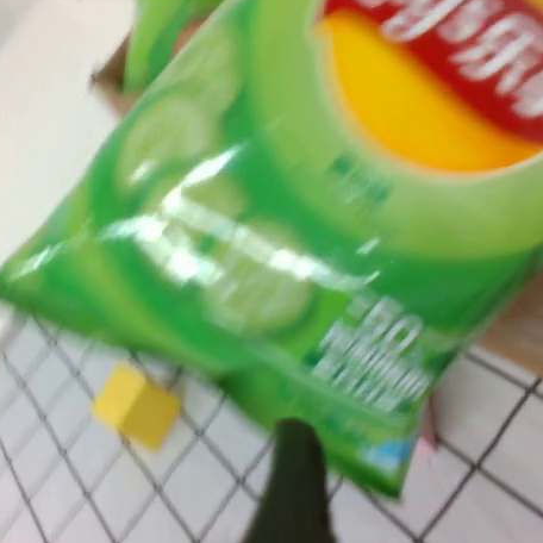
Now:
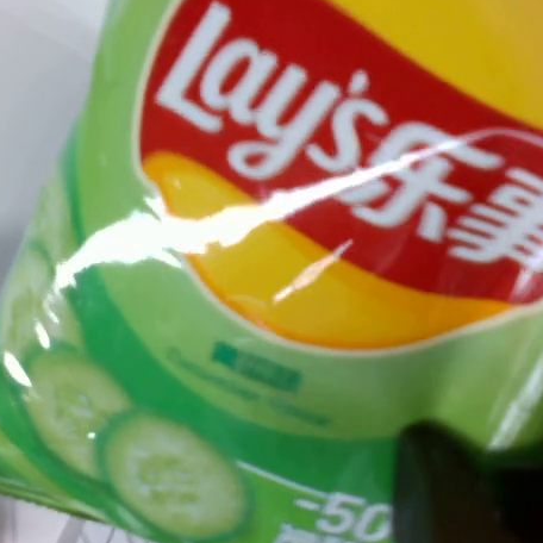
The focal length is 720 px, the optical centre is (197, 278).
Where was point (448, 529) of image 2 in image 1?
on the gripper
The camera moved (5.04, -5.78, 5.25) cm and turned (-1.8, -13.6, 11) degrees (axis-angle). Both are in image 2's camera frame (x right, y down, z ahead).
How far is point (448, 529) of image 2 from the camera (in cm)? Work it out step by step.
Same point in image 1: it moves with the camera, so can't triangulate
Depth ≈ 8.5 cm
